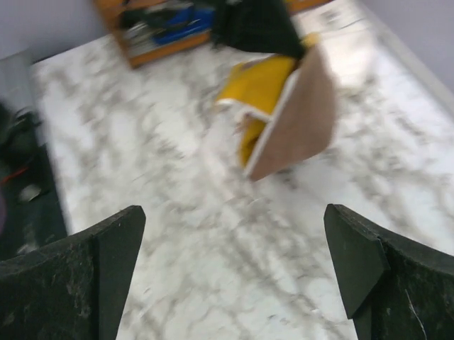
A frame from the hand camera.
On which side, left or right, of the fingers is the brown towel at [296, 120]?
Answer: To center on the brown towel at [296, 120], the arm must translate right.
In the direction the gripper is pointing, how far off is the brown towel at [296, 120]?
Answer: Only counting the approach direction, the brown towel at [296, 120] is forward of the fingertip plane by 7.7 inches.
